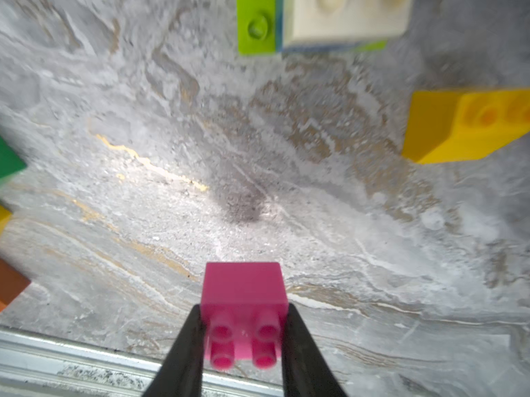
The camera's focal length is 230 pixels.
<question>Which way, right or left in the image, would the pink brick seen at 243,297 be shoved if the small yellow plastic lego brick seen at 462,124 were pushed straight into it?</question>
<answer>Left.</answer>
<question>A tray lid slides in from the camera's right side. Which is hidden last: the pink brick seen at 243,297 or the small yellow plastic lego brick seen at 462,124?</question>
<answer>The pink brick.</answer>
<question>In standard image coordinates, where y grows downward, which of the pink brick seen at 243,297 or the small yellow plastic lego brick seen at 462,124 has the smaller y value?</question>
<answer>The small yellow plastic lego brick.</answer>
